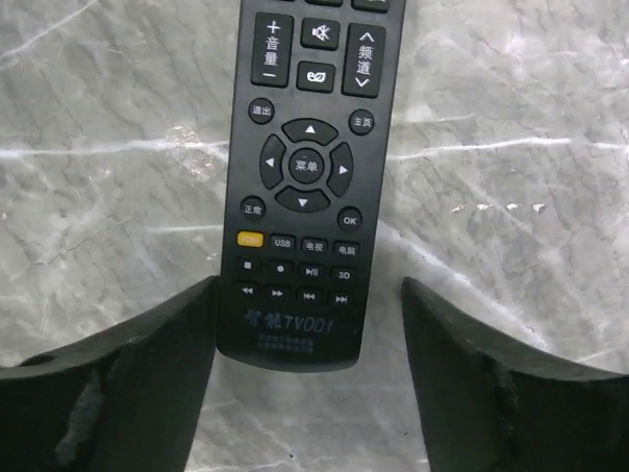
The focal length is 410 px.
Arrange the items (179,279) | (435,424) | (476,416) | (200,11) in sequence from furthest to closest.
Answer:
(179,279), (200,11), (435,424), (476,416)

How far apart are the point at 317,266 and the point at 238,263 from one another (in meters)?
0.024

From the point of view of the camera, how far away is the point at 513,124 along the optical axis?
138mm

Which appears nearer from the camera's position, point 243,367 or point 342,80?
point 342,80

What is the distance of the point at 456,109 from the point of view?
0.452 ft

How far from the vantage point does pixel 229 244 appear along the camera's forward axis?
0.126 m

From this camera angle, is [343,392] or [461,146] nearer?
[461,146]

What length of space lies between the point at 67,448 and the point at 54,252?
0.357ft

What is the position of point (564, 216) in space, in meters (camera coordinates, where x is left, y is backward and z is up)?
(-0.091, -0.145, 0.007)

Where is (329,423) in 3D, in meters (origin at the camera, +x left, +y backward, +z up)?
(-0.006, -0.166, -0.077)

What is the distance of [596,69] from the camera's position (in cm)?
13.4

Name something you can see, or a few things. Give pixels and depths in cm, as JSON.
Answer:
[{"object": "remote control", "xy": [306, 177], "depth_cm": 12.0}]

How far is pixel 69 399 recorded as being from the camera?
6.3cm

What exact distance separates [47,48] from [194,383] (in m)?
0.119

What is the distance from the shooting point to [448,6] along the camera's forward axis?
0.131m

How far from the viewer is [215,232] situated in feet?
0.491

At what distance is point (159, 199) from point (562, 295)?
15.3cm

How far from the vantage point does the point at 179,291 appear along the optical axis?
0.155m
